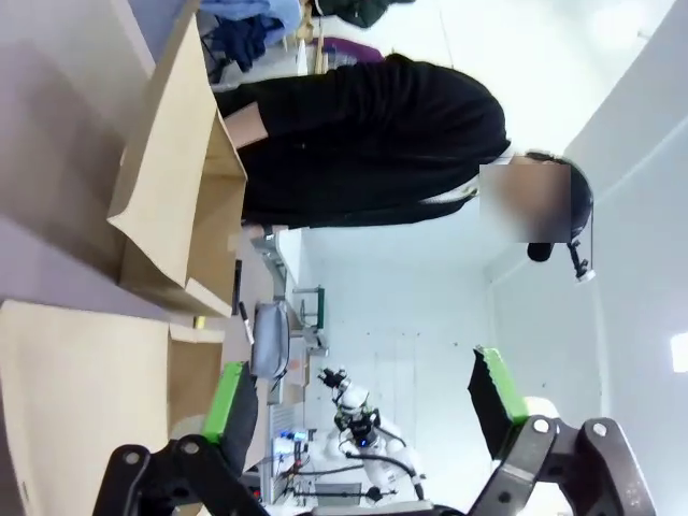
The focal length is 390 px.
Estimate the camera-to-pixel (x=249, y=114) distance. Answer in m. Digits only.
0.67

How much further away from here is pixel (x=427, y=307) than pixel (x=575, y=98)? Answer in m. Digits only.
1.80

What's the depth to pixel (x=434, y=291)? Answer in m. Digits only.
4.15

